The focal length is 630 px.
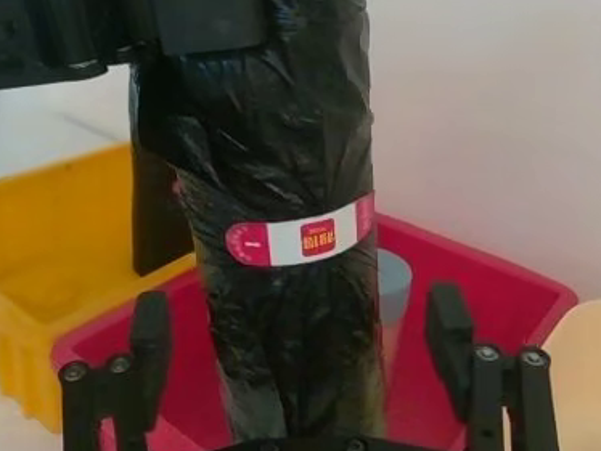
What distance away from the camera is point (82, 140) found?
0.675 metres

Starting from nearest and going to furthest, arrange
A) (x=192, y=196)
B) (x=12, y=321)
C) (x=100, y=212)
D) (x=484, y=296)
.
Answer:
(x=192, y=196) < (x=12, y=321) < (x=484, y=296) < (x=100, y=212)

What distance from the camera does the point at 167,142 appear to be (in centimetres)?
12.7

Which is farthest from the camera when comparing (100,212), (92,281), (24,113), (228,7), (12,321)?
(24,113)

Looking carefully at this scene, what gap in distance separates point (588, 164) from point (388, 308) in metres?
0.176

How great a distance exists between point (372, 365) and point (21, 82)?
0.344 feet

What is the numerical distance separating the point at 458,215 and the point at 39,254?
31.5cm

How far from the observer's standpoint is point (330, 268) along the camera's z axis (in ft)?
0.462

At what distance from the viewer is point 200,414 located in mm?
355

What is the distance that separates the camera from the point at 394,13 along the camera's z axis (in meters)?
0.454

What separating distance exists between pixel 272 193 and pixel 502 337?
0.313 metres

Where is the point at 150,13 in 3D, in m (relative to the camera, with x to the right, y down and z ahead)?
(-0.028, -0.040, 0.114)

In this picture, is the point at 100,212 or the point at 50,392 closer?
the point at 50,392

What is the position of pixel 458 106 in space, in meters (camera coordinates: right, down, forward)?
(0.112, -0.085, 0.448)

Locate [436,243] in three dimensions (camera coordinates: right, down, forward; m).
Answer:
(0.089, 0.011, 0.422)

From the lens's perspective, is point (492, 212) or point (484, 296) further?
point (492, 212)

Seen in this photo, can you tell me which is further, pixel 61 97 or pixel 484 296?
pixel 61 97

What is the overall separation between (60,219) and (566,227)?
0.365m

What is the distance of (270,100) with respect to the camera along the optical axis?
0.121m

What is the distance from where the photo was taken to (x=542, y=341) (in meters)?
0.336

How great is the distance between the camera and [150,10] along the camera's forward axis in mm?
113

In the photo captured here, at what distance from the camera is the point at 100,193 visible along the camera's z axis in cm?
50.2

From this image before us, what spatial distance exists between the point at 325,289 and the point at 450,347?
3.7 centimetres
